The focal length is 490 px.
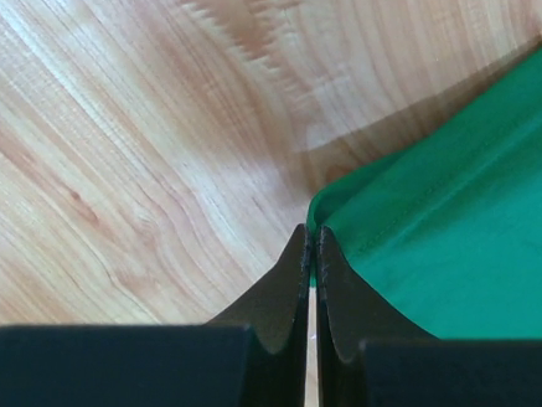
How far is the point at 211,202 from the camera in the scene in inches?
6.93

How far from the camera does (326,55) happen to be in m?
0.151

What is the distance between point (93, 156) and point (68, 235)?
33mm

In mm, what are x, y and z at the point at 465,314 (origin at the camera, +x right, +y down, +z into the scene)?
(78, 45, 190)

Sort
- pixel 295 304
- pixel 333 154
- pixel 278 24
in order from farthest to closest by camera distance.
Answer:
1. pixel 333 154
2. pixel 278 24
3. pixel 295 304

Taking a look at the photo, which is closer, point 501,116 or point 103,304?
point 501,116

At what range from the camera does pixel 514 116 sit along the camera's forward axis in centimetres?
15.0

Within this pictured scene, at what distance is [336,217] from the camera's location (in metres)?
0.159

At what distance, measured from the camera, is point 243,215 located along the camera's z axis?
180mm

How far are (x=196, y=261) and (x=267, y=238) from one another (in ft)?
0.092

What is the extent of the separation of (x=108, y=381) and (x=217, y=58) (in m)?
0.129

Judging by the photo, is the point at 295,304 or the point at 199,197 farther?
the point at 199,197

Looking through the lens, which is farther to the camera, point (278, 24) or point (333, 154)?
point (333, 154)

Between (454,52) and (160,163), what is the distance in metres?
0.106

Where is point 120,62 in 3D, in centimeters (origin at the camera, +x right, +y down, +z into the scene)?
(-4.5, -4.2, 14.7)

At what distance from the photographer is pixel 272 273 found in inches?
4.13

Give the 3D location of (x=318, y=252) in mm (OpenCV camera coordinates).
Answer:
(12, 12, 122)

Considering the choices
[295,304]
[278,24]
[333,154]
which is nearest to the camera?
[295,304]

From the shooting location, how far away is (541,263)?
0.584 ft

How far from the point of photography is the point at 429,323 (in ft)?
0.628

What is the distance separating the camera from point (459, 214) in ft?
0.517

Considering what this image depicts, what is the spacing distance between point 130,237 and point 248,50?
0.080 m

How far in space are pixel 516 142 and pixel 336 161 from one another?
2.40 inches
